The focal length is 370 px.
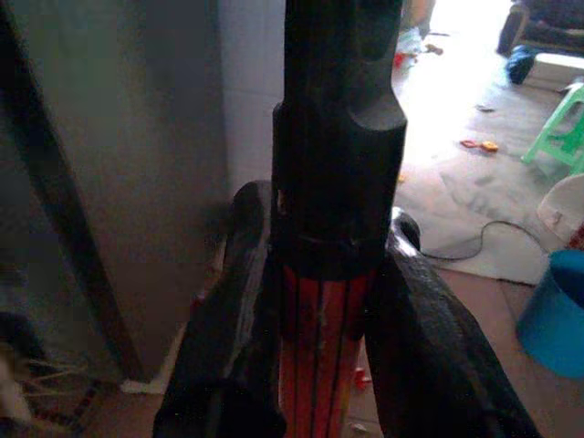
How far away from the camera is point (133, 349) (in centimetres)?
68.4

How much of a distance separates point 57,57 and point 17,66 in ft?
0.169

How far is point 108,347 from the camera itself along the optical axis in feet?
2.167

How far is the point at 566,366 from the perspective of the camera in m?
0.929

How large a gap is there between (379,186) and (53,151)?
0.476 metres

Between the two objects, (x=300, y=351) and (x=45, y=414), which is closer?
(x=300, y=351)

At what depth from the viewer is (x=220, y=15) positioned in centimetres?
91.3

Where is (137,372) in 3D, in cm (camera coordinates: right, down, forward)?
(-30.8, 30.7, 73.0)

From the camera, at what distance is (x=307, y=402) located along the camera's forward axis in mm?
97

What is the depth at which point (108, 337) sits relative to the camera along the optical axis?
649 mm

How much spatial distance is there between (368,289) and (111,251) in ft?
1.887

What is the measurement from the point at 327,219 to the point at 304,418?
6.6 cm

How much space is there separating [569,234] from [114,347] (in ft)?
5.025

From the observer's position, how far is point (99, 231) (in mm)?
531

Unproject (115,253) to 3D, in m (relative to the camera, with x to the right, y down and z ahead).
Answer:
(-0.278, 0.058, 0.579)

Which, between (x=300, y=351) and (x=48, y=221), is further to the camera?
(x=48, y=221)

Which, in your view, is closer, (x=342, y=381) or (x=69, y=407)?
(x=342, y=381)

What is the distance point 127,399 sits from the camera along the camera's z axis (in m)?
0.814

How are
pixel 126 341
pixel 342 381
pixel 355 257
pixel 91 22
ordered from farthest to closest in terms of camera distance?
pixel 126 341 > pixel 91 22 > pixel 342 381 > pixel 355 257

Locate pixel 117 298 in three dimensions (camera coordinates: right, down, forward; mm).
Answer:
(-286, 134, 603)

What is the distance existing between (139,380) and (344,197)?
826 mm

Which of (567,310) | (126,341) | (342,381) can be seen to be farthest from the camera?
(567,310)

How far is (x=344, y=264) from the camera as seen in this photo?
2.73 inches
